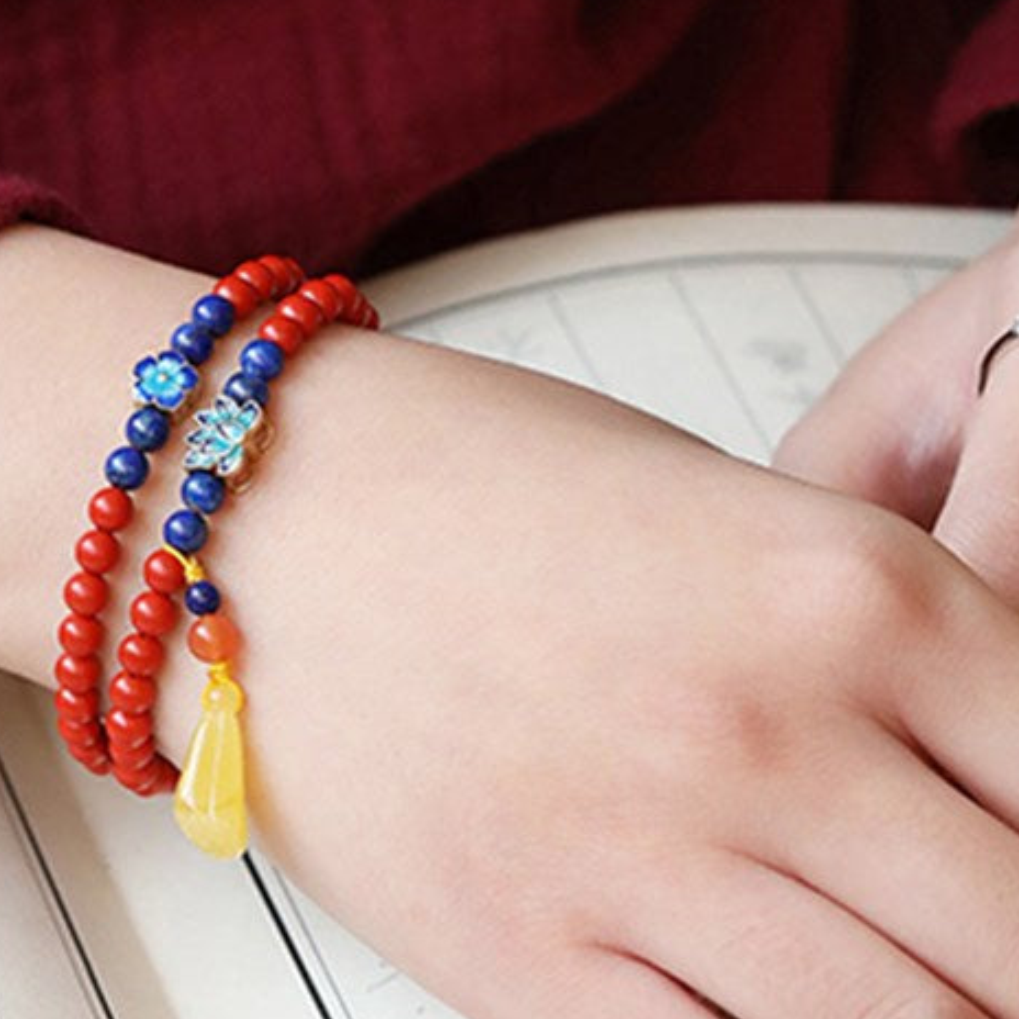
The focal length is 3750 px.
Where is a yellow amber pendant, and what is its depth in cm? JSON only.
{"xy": [216, 774], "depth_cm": 41.3}
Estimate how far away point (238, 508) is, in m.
0.419
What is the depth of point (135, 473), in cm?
41.6
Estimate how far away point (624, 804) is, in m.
0.399
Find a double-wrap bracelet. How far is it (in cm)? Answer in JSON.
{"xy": [183, 547], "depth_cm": 41.4}
